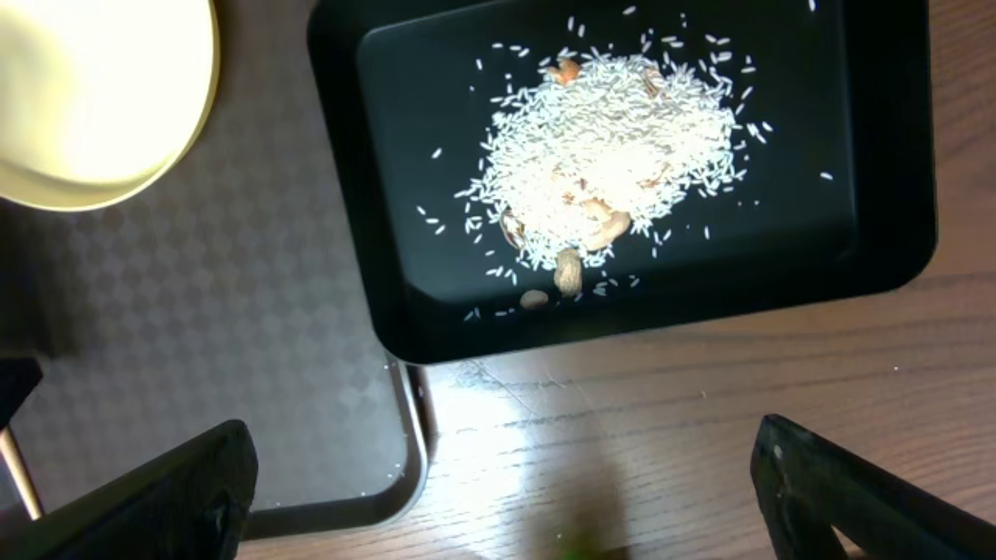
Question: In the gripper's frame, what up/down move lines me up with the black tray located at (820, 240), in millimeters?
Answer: down: 23 millimetres

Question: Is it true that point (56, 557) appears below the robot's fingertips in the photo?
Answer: yes

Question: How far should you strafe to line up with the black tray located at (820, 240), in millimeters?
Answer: right: 176 millimetres

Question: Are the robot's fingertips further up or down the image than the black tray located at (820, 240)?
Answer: down

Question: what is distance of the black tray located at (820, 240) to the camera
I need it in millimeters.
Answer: 271 millimetres

